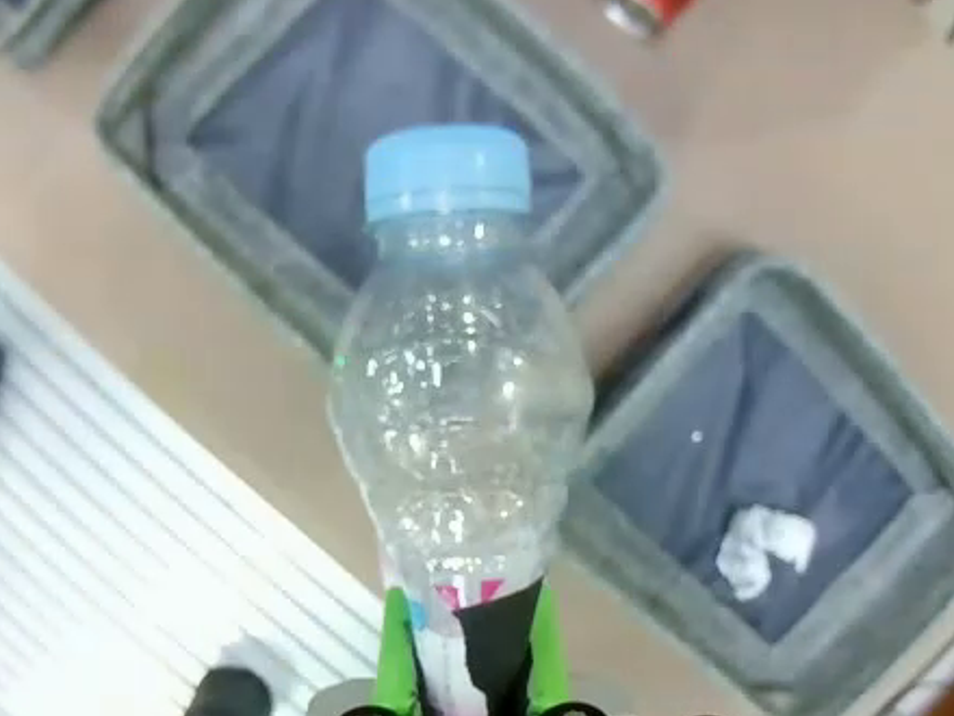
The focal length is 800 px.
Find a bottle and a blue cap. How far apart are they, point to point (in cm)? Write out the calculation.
Bottle: pixel (462, 393), depth ≈ 13.1 cm
Blue cap: pixel (452, 168), depth ≈ 13.4 cm
Offset across the image ≈ 4.0 cm
Depth offset = 13.4 − 13.1 = 0.3 cm
Distance = √(offset across the image² + depth offset²) = √(4.0² + 0.3²) = 4.0 cm
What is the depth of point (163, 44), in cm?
45.3
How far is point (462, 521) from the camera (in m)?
0.13
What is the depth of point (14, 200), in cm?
49.0
